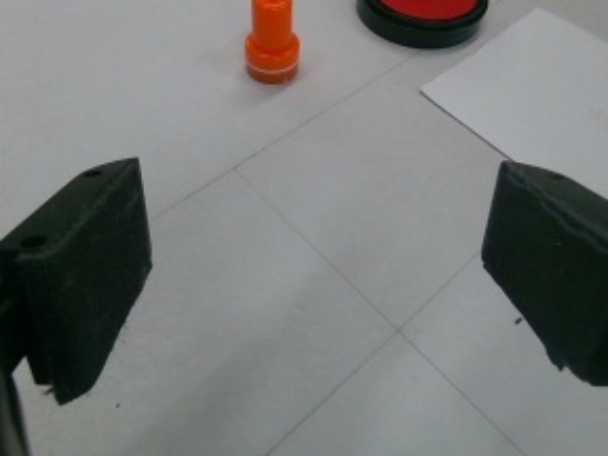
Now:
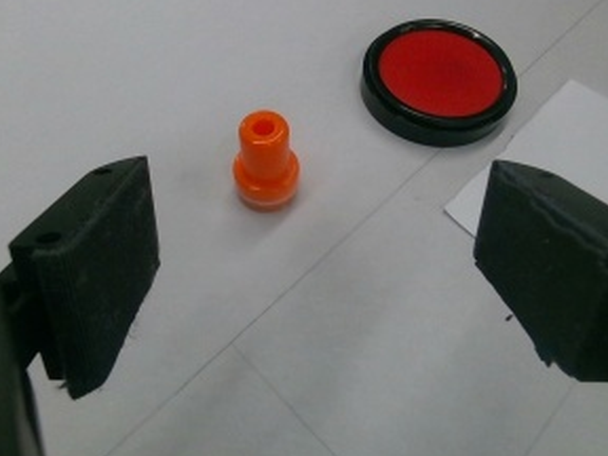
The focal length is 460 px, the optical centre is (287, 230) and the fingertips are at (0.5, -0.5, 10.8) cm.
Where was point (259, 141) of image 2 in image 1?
[268, 5]
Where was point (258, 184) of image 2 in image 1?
[265, 53]
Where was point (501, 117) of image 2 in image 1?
[474, 23]
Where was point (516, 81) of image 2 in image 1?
out of view
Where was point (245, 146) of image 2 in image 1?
[256, 14]
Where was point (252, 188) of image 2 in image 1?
[260, 56]
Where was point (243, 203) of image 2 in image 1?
[251, 76]
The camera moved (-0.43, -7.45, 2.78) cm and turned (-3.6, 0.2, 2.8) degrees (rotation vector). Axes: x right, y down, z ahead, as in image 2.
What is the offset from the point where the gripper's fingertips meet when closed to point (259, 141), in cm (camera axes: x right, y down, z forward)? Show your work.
In image 1: (268, 5)
Lens distortion: small
With the camera's turn undone = (268, 5) rotated by (3.6, -0.2, -2.8) degrees = (254, -31)
Parallax in y = -31 - 141 = -172 px
Pixels from centre = -31 - 230 = -261 px
Depth = (focal length * move down - pixels from centre * move ahead) / parallax = (460 * (-7.45) - (-261) * 2.78) / (-172) = (-3427 - (-725.58)) / (-172) = -2701.42 / (-172) = 15.7 cm
Right of the camera = (x - centre x) * depth / focal length = (259 - 287) * 15.7 / 460 = -1.0 cm
Down from the camera = (y - centre y) * depth / focal length = (141 - 230) * 15.7 / 460 = -3.0 cm
Offset = (right, down, depth) - fingertips = (-1.0, -3.0, 15.7) - (0.5, -0.5, 10.8) = (-1.5, -2.5, 4.9) cm
Would closing now pinch that exact spot? no
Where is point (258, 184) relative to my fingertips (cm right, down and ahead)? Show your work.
In image 1: (265, 53)
Lens distortion: small
With the camera's turn undone = (265, 53) rotated by (3.6, -0.2, -2.8) degrees = (253, 20)
Parallax in y = 20 - 184 = -164 px
Pixels from centre = 20 - 230 = -210 px
Depth = (focal length * move down - pixels from centre * move ahead) / parallax = (460 * (-7.45) - (-210) * 2.78) / (-164) = (-3427 - (-583.8)) / (-164) = -2843.2 / (-164) = 17.3 cm
Right of the camera = (x - centre x) * depth / focal length = (258 - 287) * 17.3 / 460 = -1.1 cm
Down from the camera = (y - centre y) * depth / focal length = (184 - 230) * 17.3 / 460 = -1.7 cm
Offset = (right, down, depth) - fingertips = (-1.1, -1.7, 17.3) - (0.5, -0.5, 10.8) = (-1.6, -1.2, 6.5) cm
Would closing now pinch that exact spot? no
